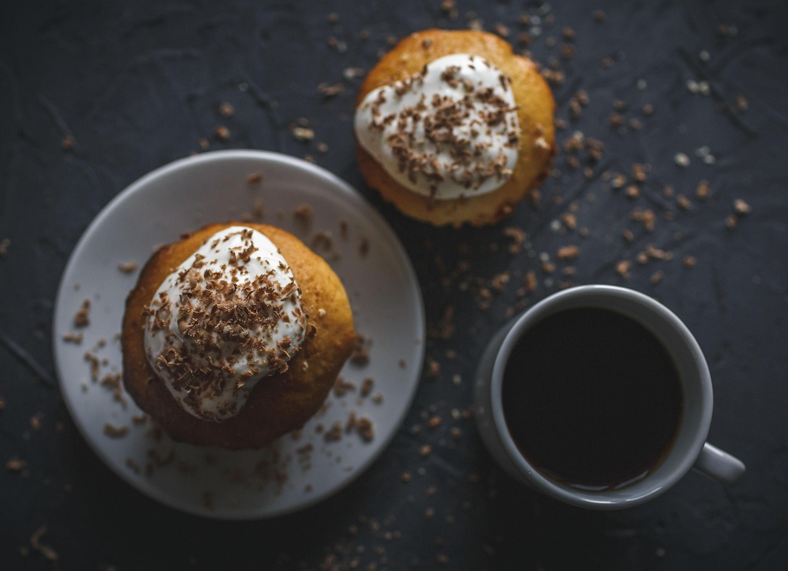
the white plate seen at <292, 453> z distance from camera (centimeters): 33
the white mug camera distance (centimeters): 29
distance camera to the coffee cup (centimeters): 30
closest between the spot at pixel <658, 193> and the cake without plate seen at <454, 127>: cake without plate seen at <454, 127>
